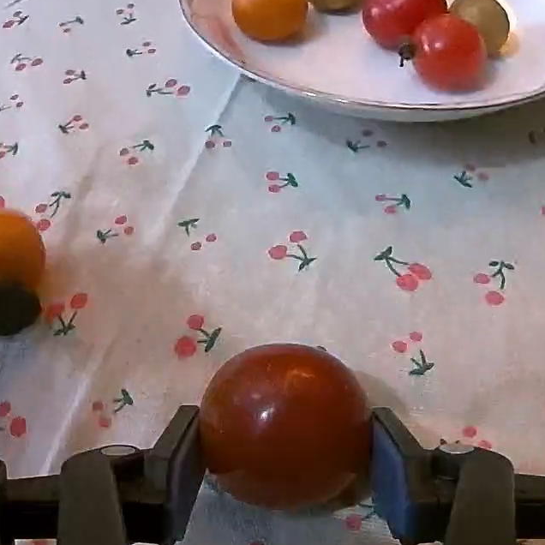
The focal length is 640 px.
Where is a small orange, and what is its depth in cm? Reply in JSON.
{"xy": [269, 3], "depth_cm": 23.9}
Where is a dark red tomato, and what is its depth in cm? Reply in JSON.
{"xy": [393, 11], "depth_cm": 23.4}
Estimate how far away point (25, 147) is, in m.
0.238
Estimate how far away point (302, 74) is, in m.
0.242
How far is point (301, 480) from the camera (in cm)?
12.6
